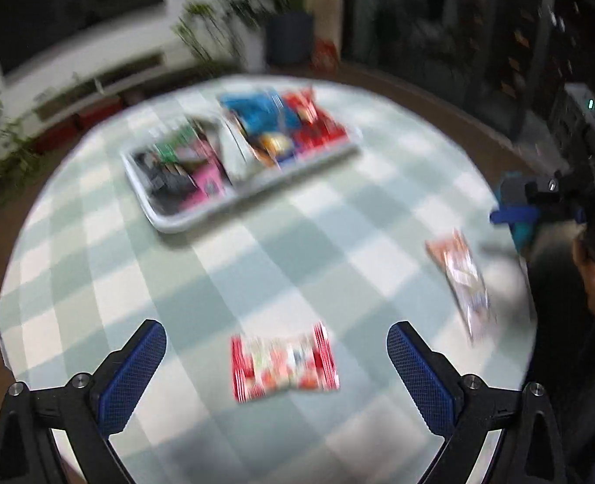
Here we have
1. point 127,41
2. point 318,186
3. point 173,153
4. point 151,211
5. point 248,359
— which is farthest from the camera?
point 127,41

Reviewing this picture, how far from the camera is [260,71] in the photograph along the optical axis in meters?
1.965

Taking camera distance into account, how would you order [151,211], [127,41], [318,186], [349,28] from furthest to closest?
[349,28], [127,41], [318,186], [151,211]

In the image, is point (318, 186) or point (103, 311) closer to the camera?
point (103, 311)

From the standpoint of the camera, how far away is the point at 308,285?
213 mm

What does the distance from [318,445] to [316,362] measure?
0.059 m

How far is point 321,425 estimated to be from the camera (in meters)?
0.145

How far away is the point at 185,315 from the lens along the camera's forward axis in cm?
18.9

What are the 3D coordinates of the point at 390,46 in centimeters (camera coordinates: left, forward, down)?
(-99.7, 210.9, -199.2)

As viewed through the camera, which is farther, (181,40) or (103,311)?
(181,40)

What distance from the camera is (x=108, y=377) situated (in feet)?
0.199

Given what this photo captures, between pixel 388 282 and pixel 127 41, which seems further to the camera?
pixel 127 41

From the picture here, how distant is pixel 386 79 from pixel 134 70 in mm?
2197

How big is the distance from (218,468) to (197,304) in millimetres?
126

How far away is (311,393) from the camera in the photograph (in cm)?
16.0

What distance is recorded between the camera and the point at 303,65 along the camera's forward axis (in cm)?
206.8

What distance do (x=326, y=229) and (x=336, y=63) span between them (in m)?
2.363

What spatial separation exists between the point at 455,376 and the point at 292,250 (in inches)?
7.03

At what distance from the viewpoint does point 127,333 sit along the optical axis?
173 mm

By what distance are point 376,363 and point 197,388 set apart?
0.127 metres

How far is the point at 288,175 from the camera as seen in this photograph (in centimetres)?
29.4

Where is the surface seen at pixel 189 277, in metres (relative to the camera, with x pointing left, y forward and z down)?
(0.090, 0.211, 0.029)

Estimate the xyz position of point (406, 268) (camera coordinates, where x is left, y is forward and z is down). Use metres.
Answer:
(-0.098, 0.228, 0.023)
